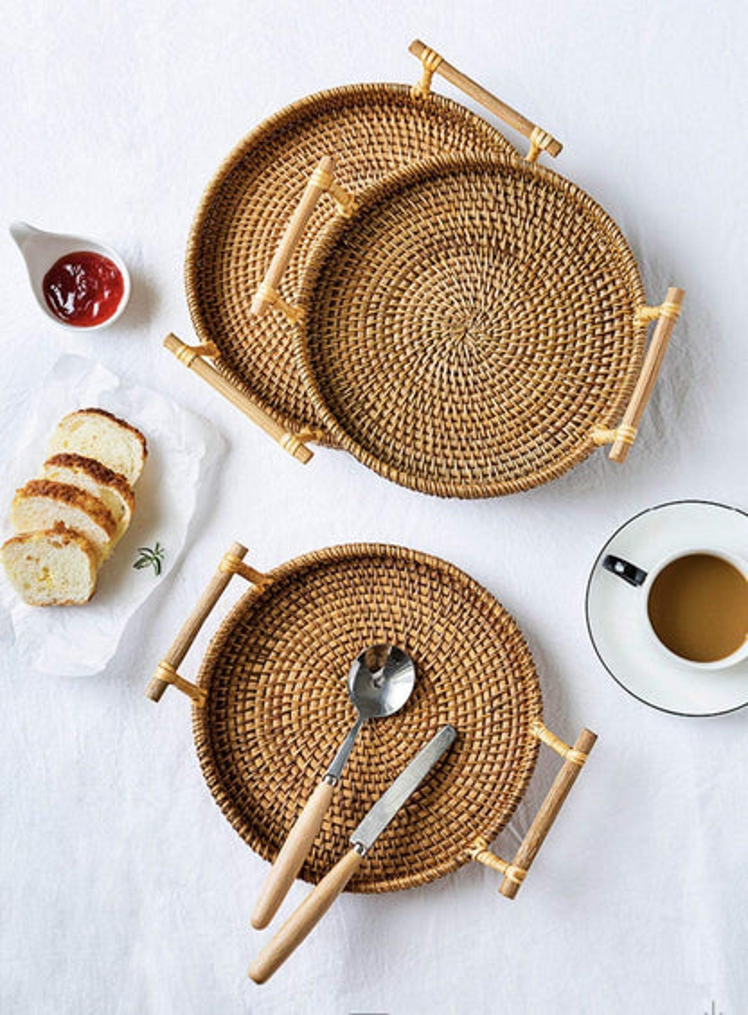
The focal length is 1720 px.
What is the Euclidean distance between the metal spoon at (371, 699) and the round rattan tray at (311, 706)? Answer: roughly 4.2 centimeters
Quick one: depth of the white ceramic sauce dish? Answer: Looks like 116.7 centimeters.
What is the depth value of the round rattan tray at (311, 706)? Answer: Depth: 113.5 centimeters.
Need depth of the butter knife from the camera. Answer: It's roughly 107.2 centimeters from the lens.
